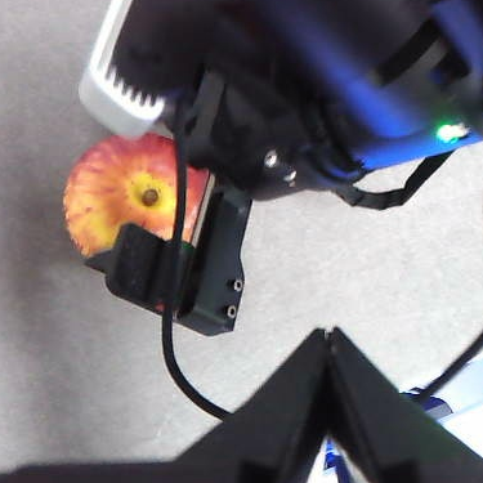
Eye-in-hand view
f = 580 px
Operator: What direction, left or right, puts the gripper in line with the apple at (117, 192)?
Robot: Left.
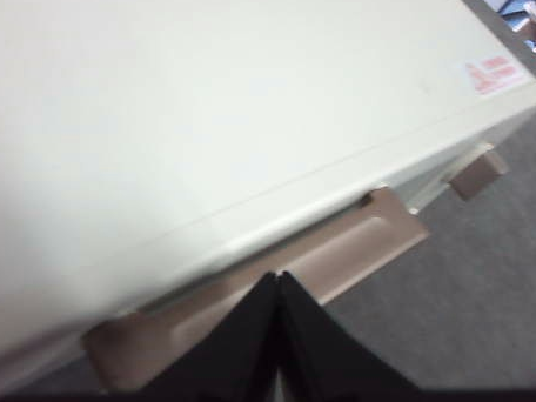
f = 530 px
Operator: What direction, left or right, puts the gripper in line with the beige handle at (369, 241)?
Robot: Right.
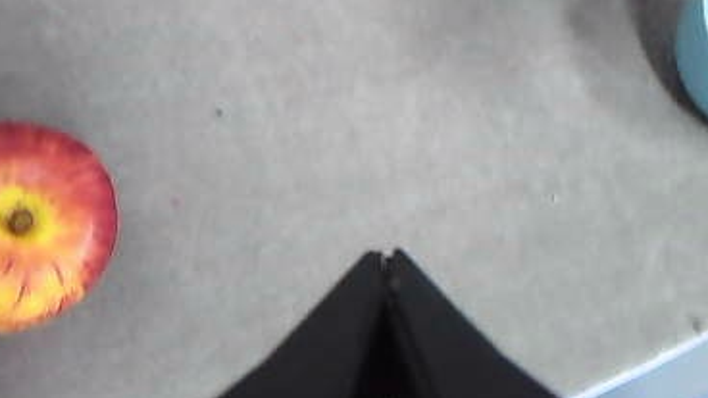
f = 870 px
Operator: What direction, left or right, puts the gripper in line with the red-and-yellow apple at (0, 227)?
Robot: Left.
